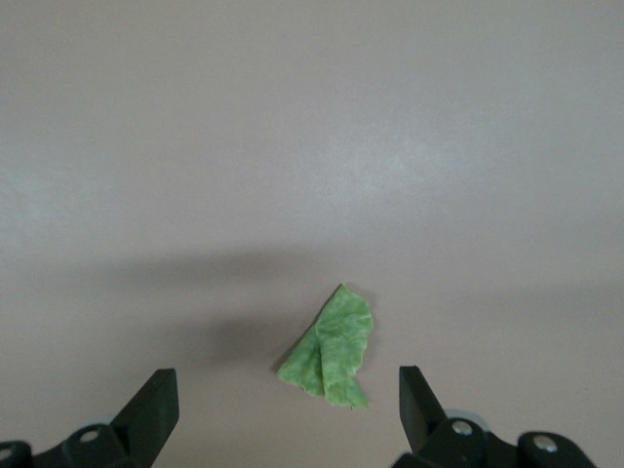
(1) From this vantage point, how far off is the lettuce at (331, 350)? Measure in centimeters. Return JSON.
Solution: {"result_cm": 36.1}
(2) How far back from the lens is point (88, 26)? Measure in centimeters. Return JSON.
Solution: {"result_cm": 35.2}
(3) Say whether point (309, 52) is located less than 50 cm from the camera that shot this. Return JSON.
Solution: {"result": true}
(4) Give me the depth of point (557, 158). Measure in centimeters. Return JSON.
Solution: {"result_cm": 35.7}
(5) At what distance from the camera does point (127, 260) appear? Measure in centimeters. Return JSON.
Solution: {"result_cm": 36.7}
(6) Measure how far the lettuce at (331, 350) and point (29, 324) are from each other. Measure in centimeters. Return JSON.
Solution: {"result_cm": 30.2}
(7) distance camera point (241, 419)
Measure in centimeters. Return JSON.
Solution: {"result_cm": 37.7}
